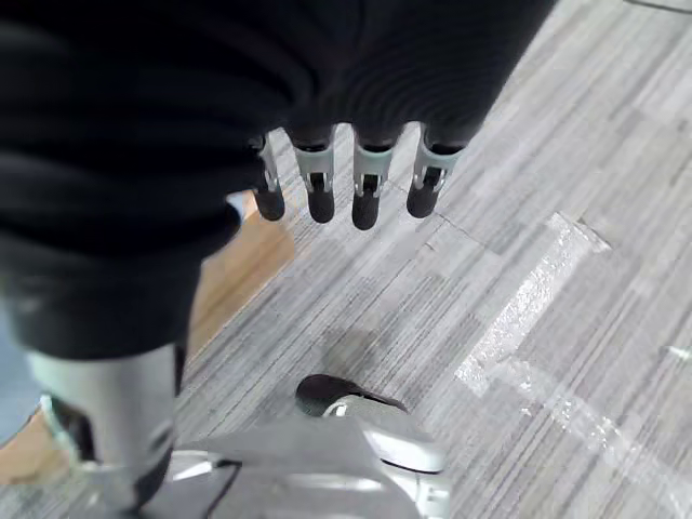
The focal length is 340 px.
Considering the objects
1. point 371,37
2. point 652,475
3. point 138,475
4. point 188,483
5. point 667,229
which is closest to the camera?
point 371,37

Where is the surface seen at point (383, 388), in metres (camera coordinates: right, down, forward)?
(0.093, 0.196, 0.598)

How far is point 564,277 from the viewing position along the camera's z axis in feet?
2.06

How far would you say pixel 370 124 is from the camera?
99 millimetres

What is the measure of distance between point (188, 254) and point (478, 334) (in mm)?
641

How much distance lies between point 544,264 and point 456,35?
2.269 ft

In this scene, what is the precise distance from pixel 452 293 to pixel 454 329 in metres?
0.07

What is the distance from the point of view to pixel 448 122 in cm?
9.4

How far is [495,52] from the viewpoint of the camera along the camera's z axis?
65 mm

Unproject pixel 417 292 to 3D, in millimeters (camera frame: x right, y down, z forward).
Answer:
(167, 31, 647)

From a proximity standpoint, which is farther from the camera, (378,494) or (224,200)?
(378,494)

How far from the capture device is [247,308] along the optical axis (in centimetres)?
65.9

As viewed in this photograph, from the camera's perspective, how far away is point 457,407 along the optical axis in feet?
1.91

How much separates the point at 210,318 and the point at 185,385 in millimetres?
137

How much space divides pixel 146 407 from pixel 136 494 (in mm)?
42

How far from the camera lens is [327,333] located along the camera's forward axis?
2.091 ft

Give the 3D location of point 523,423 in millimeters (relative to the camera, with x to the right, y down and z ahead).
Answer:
(318, 241, 564)

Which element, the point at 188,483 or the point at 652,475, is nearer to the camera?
the point at 188,483

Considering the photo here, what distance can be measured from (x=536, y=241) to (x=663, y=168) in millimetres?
298

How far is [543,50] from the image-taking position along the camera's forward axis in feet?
2.56

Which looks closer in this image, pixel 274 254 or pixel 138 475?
pixel 138 475

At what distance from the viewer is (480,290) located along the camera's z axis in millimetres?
642

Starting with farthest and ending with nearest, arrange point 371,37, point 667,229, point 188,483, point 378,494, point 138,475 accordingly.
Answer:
point 667,229
point 378,494
point 188,483
point 138,475
point 371,37
